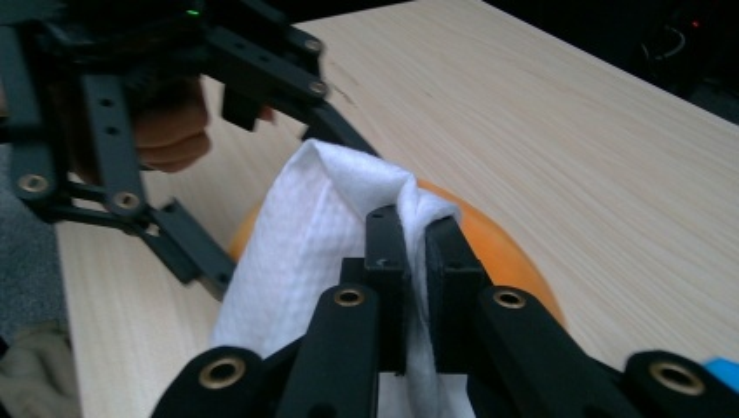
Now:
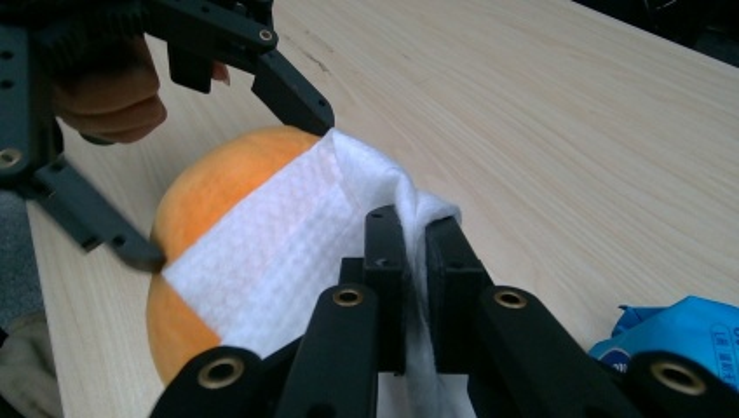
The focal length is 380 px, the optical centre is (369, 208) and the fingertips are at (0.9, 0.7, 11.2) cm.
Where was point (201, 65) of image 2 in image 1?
[250, 106]
